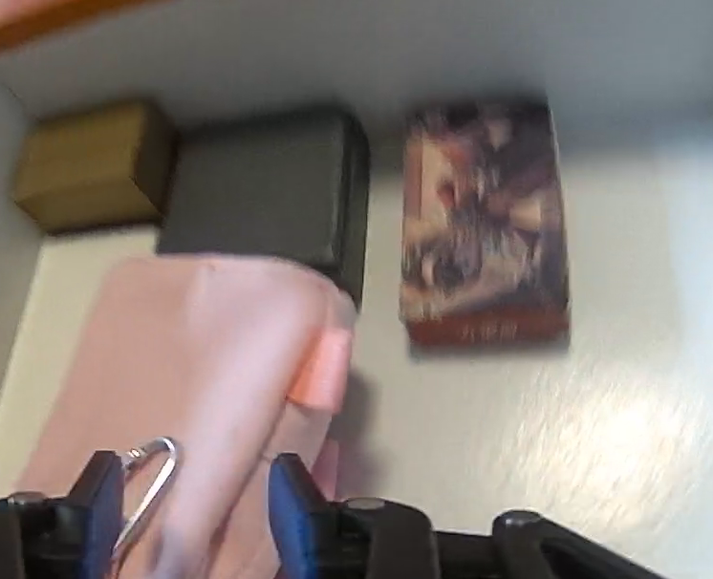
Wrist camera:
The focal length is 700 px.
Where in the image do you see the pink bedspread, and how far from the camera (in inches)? I'd need a view that shows the pink bedspread, and this one doesn't.
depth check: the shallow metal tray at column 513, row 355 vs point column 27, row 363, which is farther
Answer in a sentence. The camera can't see the shallow metal tray from here.
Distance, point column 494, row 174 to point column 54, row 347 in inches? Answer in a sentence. The distance separating point column 494, row 174 and point column 54, row 347 is roughly 7.1 inches.
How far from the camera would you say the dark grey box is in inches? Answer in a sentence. The camera sees the dark grey box at a depth of 10.4 inches.
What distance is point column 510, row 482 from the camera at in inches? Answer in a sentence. The camera is separated from point column 510, row 482 by 8.8 inches.
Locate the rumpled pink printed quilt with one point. I don't see any rumpled pink printed quilt in this image.
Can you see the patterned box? yes
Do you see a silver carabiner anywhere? yes
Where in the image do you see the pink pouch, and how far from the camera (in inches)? column 172, row 345, 8.5 inches
